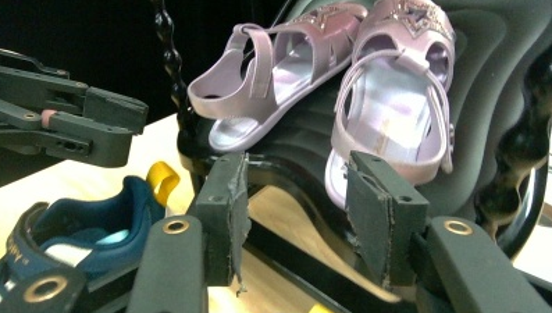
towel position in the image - Not in the image
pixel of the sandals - [395, 96]
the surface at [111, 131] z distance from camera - 16.8 cm
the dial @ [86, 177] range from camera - Not visible
